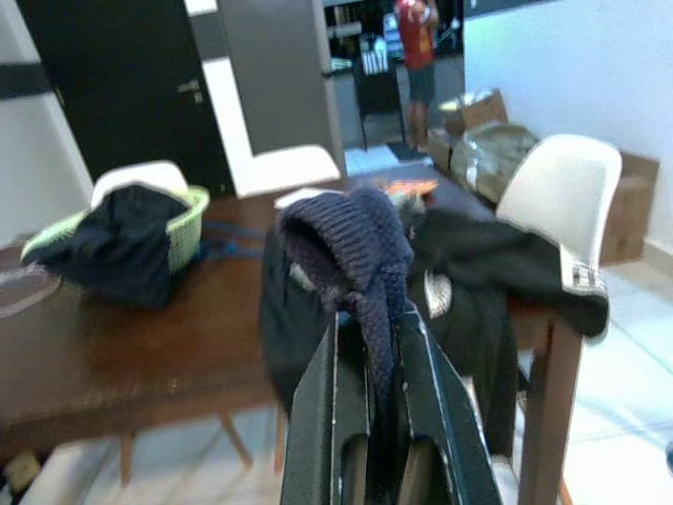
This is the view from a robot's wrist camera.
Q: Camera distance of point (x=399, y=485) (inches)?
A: 2.8 inches.
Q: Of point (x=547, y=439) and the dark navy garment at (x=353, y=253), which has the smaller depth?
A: The dark navy garment at (x=353, y=253).
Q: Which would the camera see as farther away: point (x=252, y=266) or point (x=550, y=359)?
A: Point (x=252, y=266).
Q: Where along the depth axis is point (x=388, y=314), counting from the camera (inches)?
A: 3.2 inches.
